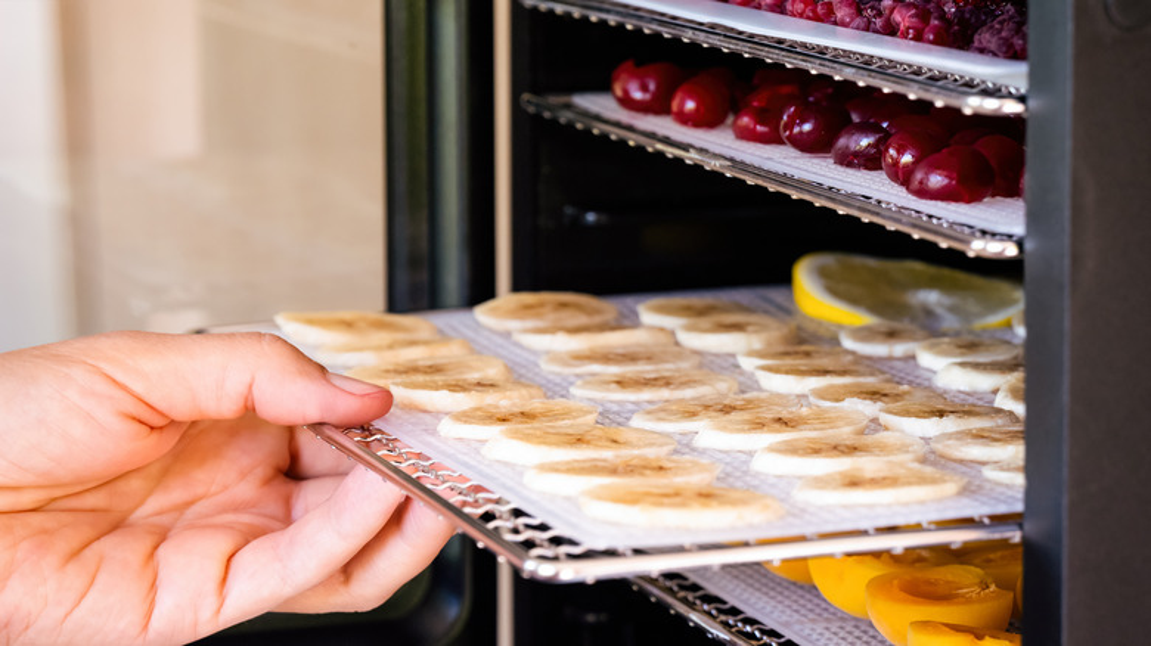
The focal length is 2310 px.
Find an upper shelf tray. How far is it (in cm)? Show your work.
Location: (800, 177)
Endpoints: (521, 98), (1021, 239)
Size in pixels = sqrt((1021 - 521)**2 + (239 - 98)**2) = 520 px
Physical size ~ 11.9 cm
Depth = focal length * physical size / size in pixels = 2310 * 11.9 / 520 = 52.9 cm
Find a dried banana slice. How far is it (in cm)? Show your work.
Location: (679, 506)
Endpoints: (580, 502), (784, 511)
Size in pixels = sqrt((784 - 580)**2 + (511 - 502)**2) = 204 px
Physical size ~ 4.1 cm
Depth = focal length * physical size / size in pixels = 2310 * 4.1 / 204 = 46.4 cm
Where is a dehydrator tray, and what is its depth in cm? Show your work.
Location: (626, 547)
Endpoints: (313, 429), (1021, 506)
Size in pixels = sqrt((1021 - 313)**2 + (506 - 429)**2) = 712 px
Physical size ~ 14.4 cm
Depth = focal length * physical size / size in pixels = 2310 * 14.4 / 712 = 46.7 cm
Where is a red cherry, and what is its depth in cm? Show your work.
Location: (954, 176)
Endpoints: (908, 180), (993, 171)
Size in pixels = sqrt((993 - 908)**2 + (180 - 171)**2) = 85 px
Physical size ~ 1.8 cm
Depth = focal length * physical size / size in pixels = 2310 * 1.8 / 85 = 48.9 cm
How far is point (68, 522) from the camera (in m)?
0.56
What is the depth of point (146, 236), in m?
0.73
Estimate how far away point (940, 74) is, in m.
0.47
